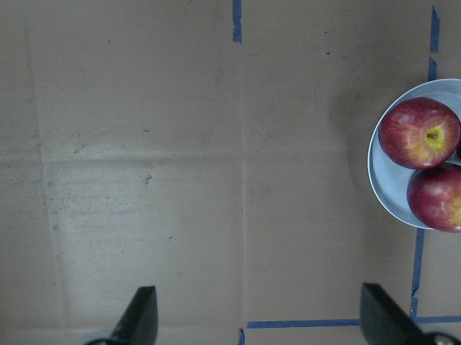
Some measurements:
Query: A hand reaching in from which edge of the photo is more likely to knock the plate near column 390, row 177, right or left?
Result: right
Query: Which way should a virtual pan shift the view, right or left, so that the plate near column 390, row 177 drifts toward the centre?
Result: right
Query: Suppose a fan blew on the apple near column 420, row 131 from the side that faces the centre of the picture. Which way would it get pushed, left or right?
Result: right
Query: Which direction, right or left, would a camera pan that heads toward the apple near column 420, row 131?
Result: right
